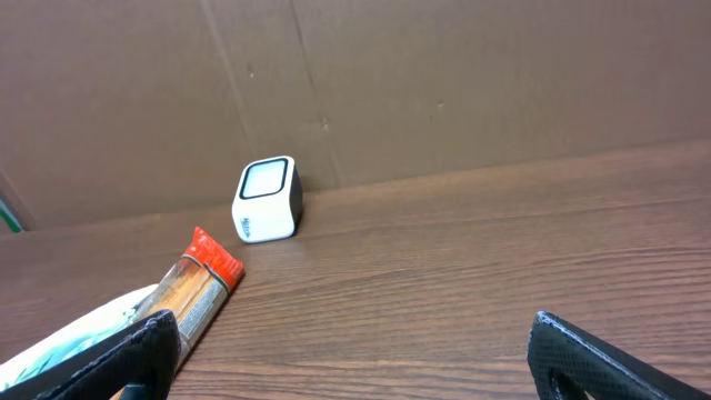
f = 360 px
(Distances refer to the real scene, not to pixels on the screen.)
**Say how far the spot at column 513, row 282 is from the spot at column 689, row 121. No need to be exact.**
About 17 inches

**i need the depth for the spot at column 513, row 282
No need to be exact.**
About 14 inches

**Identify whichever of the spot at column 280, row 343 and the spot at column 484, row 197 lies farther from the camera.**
The spot at column 484, row 197

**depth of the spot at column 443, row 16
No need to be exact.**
About 20 inches

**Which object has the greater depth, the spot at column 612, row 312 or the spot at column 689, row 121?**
The spot at column 689, row 121

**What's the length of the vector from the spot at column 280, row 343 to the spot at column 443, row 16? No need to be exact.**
About 19 inches

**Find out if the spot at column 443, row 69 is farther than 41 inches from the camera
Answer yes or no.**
No

